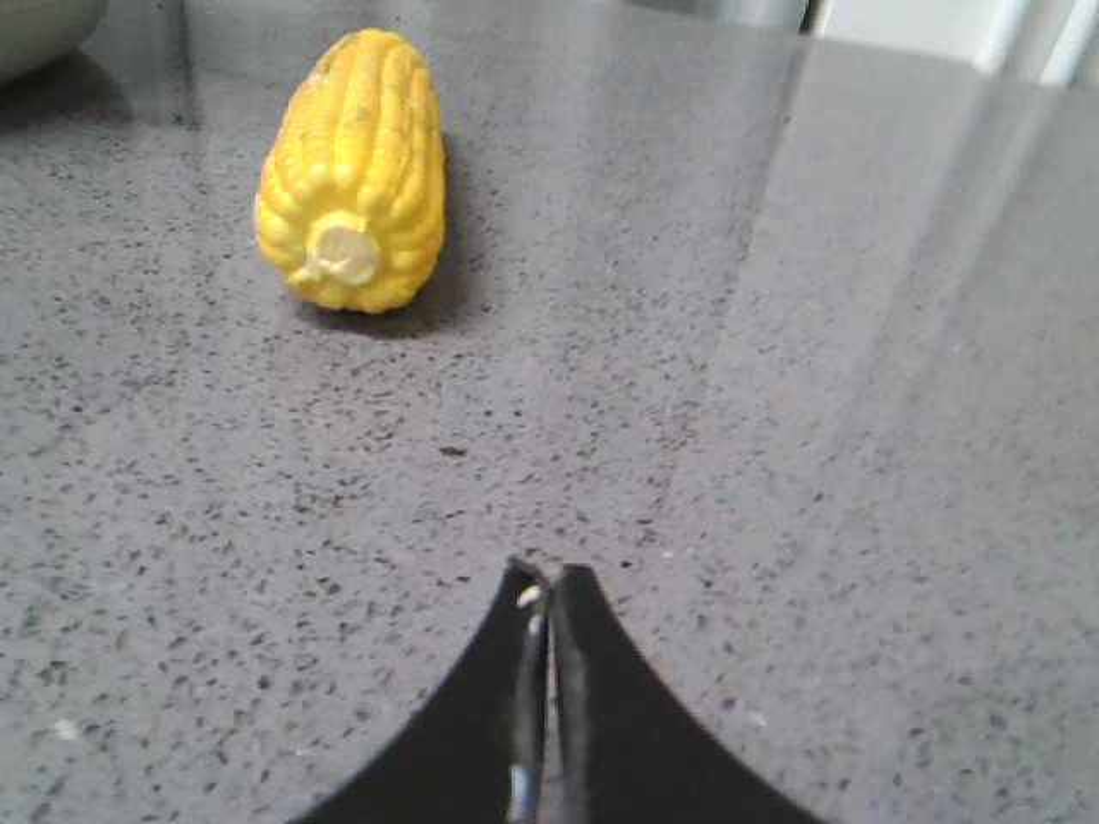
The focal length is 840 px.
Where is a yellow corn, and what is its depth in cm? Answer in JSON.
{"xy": [352, 184], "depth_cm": 20.7}
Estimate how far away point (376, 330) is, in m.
0.235
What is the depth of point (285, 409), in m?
0.203
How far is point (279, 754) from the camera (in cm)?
13.6
